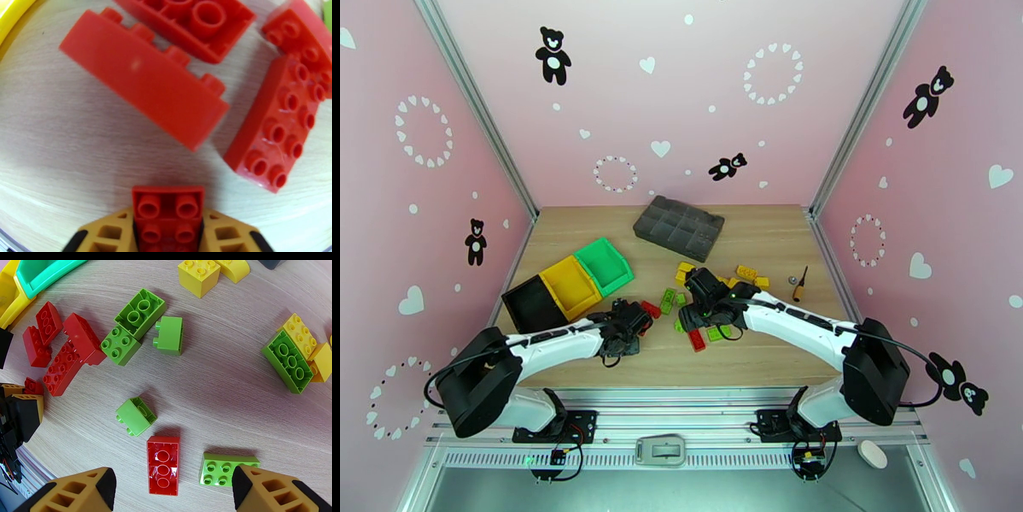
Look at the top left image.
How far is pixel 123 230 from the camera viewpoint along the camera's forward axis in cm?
6.4

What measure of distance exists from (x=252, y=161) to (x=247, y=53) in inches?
2.20

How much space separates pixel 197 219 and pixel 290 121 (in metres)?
0.063

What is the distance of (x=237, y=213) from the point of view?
92 millimetres

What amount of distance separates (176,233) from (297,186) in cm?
9.1

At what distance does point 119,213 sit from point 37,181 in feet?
0.226

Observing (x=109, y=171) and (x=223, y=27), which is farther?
(x=109, y=171)

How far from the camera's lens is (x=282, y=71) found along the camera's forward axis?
6.4cm

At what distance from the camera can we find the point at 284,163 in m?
0.068

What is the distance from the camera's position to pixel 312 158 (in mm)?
88

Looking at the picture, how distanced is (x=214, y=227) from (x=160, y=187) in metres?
0.031

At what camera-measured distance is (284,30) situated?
58mm

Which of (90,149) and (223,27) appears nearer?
(223,27)

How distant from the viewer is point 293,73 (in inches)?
2.42

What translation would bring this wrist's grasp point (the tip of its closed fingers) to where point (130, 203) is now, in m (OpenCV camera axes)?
(-0.023, -0.006, 0.001)

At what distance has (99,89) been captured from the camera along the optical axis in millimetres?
82

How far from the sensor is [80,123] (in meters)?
0.085

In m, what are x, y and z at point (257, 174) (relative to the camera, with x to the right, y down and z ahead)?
(0.039, 0.020, 0.066)

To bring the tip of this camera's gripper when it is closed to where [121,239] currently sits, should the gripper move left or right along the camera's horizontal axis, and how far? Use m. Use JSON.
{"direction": "left", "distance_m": 0.021}

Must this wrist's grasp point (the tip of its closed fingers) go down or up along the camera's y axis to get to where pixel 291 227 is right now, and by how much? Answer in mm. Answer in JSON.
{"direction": "down", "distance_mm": 35}

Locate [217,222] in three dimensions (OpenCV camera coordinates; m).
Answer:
(0.024, 0.044, 0.071)

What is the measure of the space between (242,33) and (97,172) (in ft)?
0.320

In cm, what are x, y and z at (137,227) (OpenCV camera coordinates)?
(-1.4, 4.7, 7.2)

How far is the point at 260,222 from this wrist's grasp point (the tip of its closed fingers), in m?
0.065
